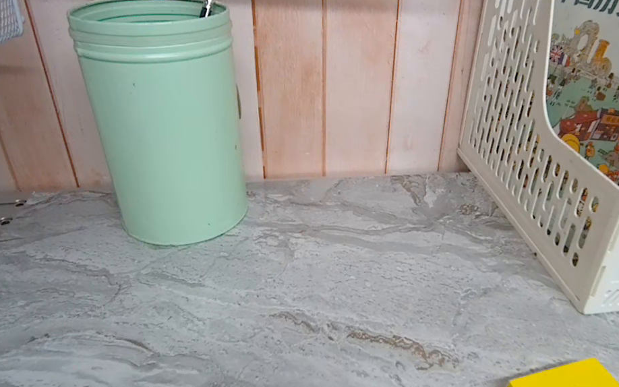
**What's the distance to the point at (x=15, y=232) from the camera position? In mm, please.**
404

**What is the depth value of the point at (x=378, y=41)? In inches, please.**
18

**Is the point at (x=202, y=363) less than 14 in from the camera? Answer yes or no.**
Yes.

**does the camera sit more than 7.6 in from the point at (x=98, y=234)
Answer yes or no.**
Yes.

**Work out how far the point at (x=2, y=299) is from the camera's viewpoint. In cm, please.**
33

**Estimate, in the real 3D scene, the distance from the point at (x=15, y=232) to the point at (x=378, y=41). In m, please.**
0.35

